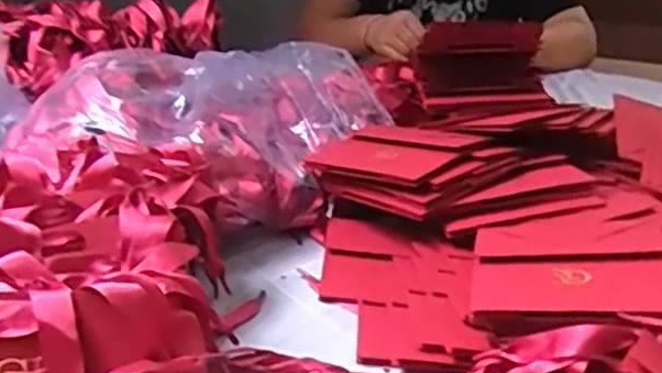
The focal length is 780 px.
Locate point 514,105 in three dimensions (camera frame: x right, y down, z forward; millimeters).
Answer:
(200, -89, 874)

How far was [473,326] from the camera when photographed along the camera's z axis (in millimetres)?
588

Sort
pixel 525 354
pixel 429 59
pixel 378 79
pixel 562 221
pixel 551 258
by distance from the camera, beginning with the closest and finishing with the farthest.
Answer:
1. pixel 525 354
2. pixel 551 258
3. pixel 562 221
4. pixel 429 59
5. pixel 378 79

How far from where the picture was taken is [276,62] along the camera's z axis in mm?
965

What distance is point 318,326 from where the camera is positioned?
0.631 metres

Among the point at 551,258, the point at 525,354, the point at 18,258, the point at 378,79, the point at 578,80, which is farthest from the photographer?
the point at 578,80

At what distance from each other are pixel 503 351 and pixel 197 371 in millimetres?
231

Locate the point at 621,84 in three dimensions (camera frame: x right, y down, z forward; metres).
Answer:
(0.476, -0.168, 1.322)

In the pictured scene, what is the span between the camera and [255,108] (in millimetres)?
830

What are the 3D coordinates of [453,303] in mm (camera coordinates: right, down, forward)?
(95, 91, 618)

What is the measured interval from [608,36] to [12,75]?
1.431 m

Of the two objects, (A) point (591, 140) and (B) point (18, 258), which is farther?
(A) point (591, 140)

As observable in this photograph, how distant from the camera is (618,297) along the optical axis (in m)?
0.557

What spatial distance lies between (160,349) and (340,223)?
1.085 ft

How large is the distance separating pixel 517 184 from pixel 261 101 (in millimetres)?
283

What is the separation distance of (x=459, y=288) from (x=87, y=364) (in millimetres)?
315

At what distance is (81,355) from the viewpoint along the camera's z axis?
41.3cm

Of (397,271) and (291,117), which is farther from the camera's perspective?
(291,117)

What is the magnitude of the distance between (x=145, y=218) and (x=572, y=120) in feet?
1.598

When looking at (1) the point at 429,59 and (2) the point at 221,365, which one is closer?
(2) the point at 221,365

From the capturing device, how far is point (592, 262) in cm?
60.0

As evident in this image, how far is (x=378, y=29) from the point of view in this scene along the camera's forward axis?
1255 millimetres

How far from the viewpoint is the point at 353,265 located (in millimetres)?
711
